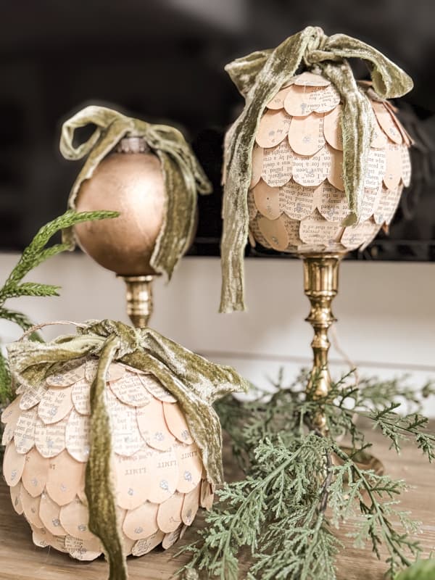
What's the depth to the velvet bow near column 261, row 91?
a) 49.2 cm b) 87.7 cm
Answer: a
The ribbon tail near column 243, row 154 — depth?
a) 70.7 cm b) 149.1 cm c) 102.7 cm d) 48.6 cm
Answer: d
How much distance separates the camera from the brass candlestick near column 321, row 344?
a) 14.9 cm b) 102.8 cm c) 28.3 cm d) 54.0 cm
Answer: d
